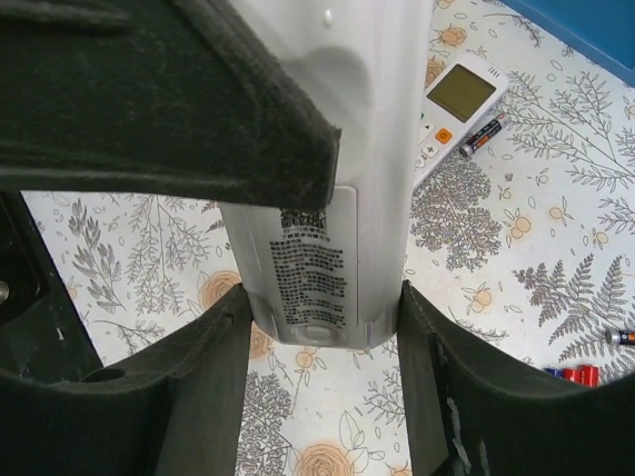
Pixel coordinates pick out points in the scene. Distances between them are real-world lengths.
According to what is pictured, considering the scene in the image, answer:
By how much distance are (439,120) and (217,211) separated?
0.613ft

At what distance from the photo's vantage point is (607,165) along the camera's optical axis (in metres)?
0.302

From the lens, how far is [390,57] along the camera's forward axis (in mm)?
78

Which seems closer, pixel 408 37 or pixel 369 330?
pixel 408 37

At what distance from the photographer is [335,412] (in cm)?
30.4

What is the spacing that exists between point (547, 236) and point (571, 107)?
10.1 centimetres

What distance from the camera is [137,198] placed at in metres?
0.378

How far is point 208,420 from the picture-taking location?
0.085 meters

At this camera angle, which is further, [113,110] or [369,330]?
[369,330]

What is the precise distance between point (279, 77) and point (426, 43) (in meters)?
0.036

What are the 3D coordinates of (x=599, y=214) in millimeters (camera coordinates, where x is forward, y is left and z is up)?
(296, -197, 17)

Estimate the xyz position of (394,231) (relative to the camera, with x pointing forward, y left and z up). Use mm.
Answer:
(108, -19, 2)

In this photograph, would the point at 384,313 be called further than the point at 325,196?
Yes

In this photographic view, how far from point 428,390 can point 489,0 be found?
0.362 m

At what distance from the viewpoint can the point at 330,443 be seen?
300 mm

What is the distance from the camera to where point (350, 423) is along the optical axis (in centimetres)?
30.0

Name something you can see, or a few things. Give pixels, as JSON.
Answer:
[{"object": "slim white rectangular remote control", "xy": [341, 135]}]

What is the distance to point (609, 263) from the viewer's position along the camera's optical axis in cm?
28.7
